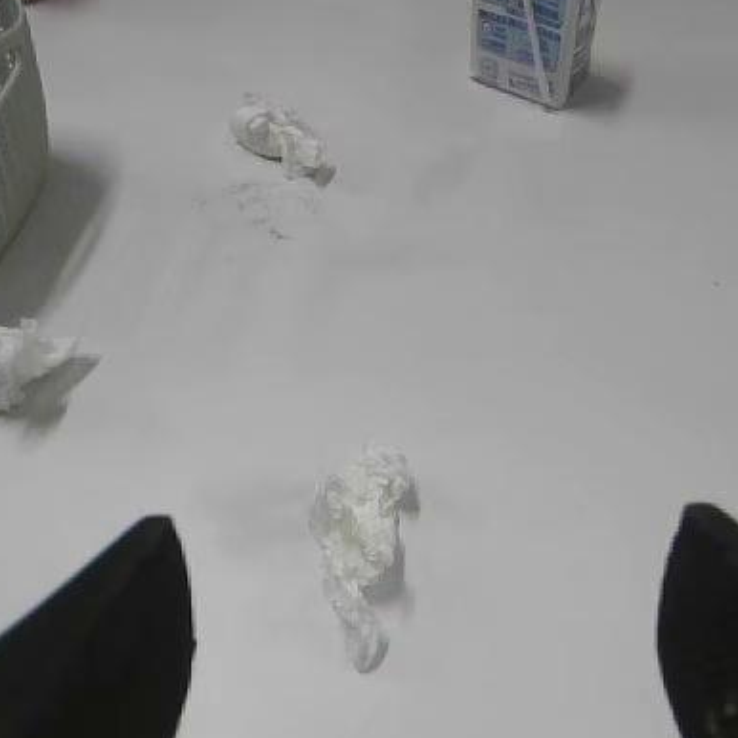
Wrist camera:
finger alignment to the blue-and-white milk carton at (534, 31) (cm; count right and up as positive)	[6.4, 4.1]
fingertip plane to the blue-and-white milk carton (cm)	43.7
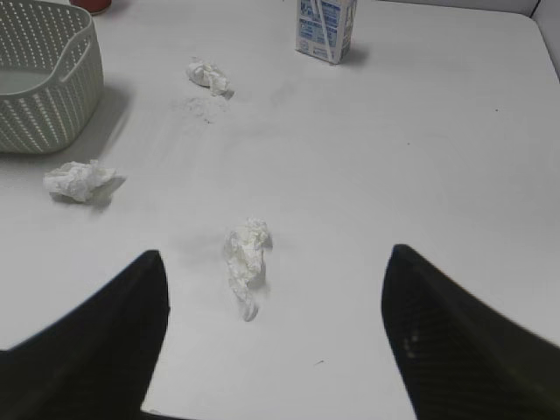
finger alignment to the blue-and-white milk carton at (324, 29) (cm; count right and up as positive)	[6.3, 4.0]
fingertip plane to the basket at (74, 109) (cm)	31.3
